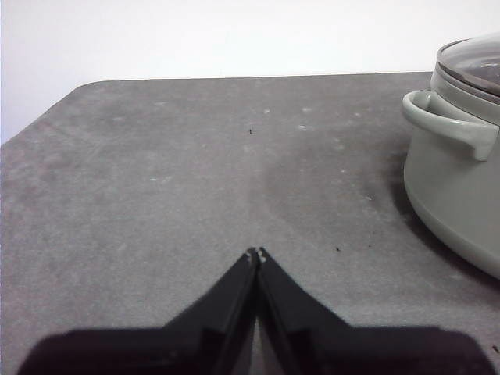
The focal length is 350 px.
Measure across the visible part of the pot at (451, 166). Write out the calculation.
True size ≈ 18.0 cm
Edge pixels: (451, 44), (451, 248)
Size in the image = 248 - 44 = 204 px
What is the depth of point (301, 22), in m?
0.698
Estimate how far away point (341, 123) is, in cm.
53.3
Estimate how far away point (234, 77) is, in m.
0.750
